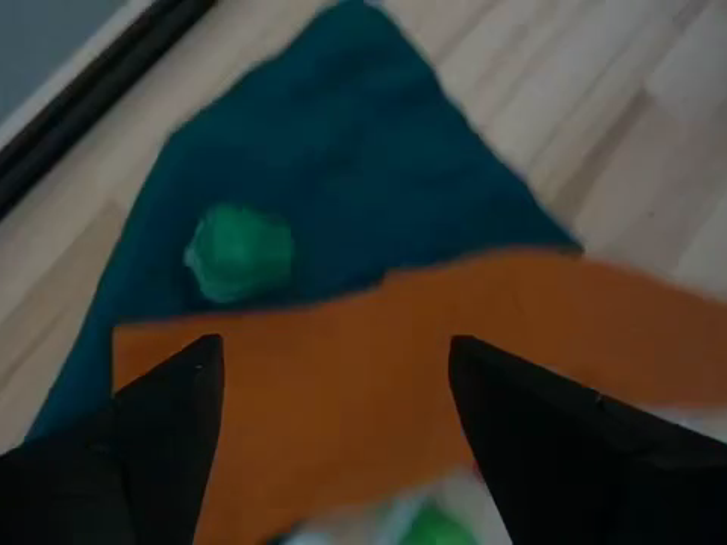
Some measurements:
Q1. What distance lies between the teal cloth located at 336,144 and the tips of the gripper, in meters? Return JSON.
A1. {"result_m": 0.213}

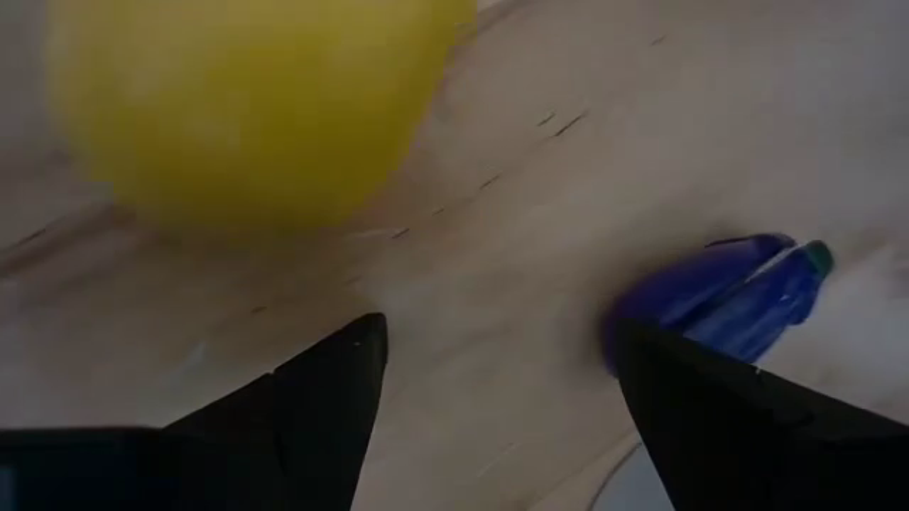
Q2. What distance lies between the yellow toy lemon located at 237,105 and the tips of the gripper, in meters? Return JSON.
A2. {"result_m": 0.074}

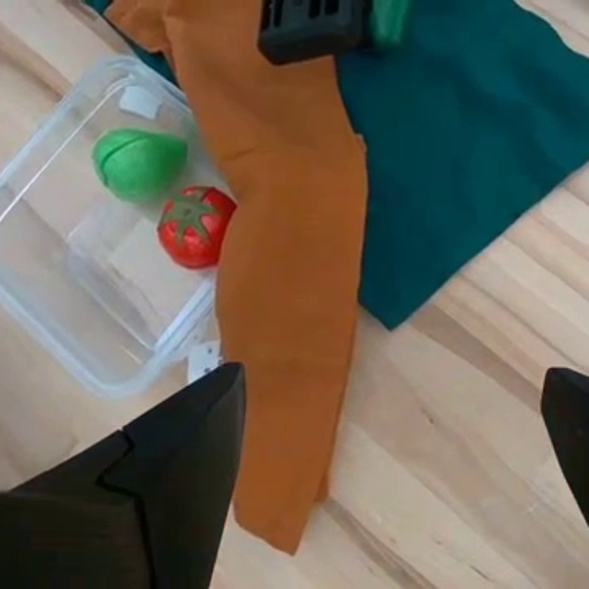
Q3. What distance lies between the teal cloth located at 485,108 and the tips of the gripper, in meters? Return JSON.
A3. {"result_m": 0.311}

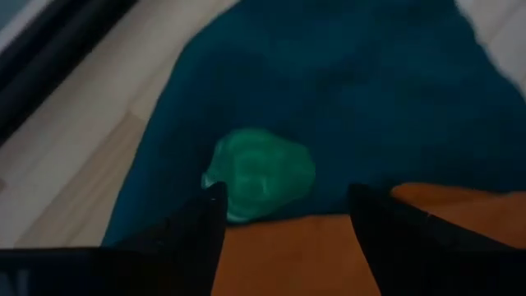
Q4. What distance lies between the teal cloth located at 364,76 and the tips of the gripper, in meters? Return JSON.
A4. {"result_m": 0.103}

